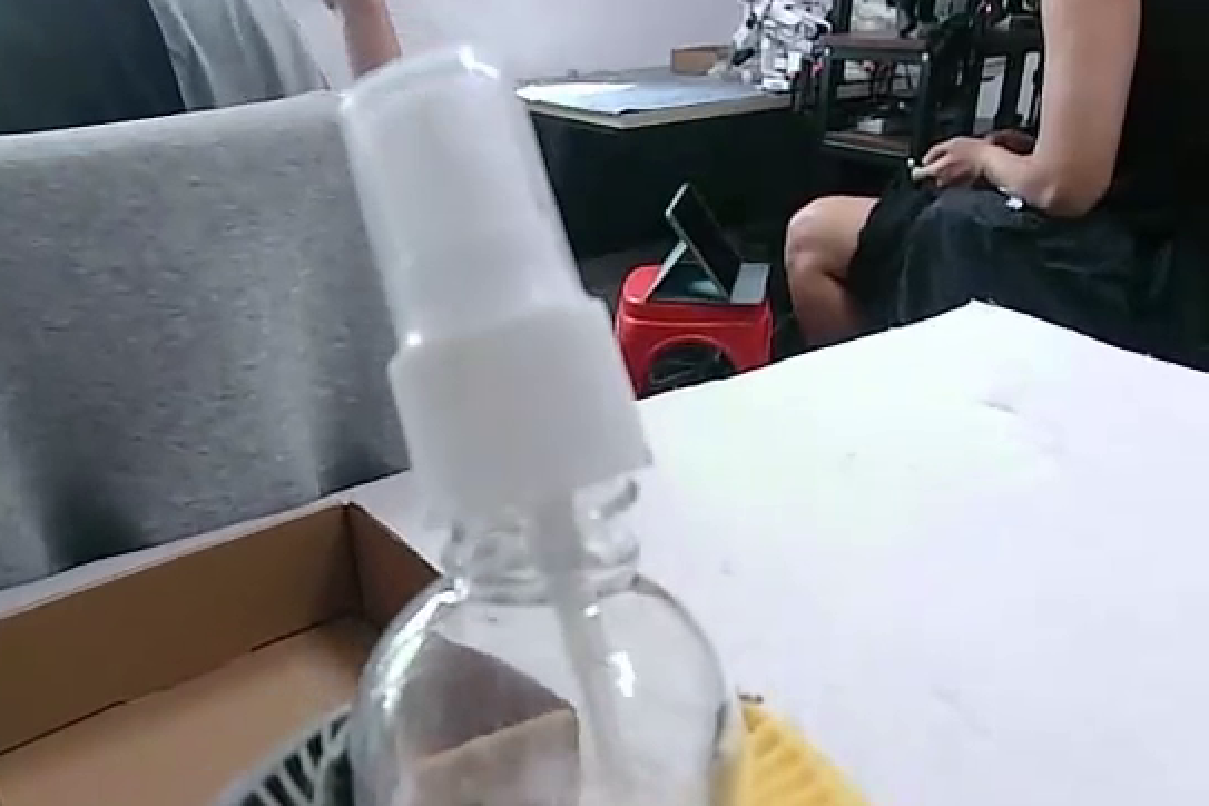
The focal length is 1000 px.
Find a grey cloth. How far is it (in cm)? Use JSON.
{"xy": [52, 326], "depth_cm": 43.8}
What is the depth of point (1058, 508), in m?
0.461
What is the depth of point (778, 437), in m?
0.552
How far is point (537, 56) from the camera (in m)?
2.435
